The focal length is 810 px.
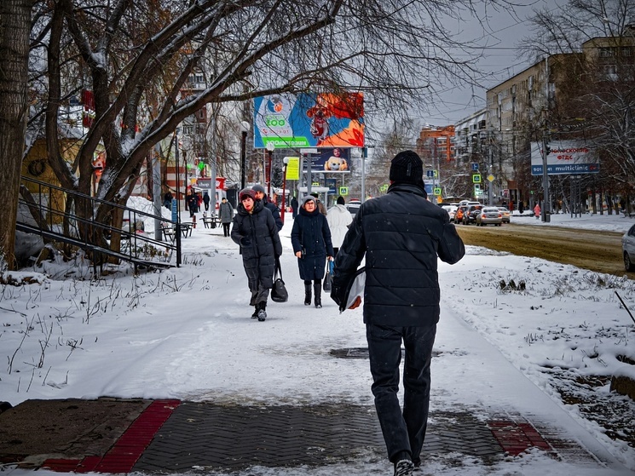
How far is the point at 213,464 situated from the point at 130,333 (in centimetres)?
576

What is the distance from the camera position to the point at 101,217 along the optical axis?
18.7 m

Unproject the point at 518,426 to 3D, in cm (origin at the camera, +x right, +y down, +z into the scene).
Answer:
(147, 138, 594)

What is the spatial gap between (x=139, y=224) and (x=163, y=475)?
28.8 m

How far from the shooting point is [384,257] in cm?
486

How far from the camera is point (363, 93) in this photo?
1597 cm

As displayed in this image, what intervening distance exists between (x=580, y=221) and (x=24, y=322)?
179 feet

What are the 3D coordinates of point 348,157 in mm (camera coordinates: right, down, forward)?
(2380, -6213, 62905)

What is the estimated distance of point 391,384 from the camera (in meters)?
4.79

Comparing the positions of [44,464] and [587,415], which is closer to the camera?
[44,464]

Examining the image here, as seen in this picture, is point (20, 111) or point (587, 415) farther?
point (20, 111)

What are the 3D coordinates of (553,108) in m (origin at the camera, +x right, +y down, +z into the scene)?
(17.17, -9.42, 58.99)

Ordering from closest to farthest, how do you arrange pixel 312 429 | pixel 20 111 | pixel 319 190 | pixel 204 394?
pixel 312 429 < pixel 204 394 < pixel 20 111 < pixel 319 190

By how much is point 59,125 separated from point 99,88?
5.14 metres

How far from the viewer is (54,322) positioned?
11.1 meters

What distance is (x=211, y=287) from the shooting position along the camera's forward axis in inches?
659

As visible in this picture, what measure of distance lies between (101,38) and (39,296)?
22.4ft

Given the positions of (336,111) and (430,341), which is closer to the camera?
(430,341)

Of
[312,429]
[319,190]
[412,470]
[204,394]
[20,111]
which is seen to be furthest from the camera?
[319,190]

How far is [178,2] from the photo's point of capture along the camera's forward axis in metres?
17.3

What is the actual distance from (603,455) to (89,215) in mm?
15501

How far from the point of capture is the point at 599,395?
7.17 m

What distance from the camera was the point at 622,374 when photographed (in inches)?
278
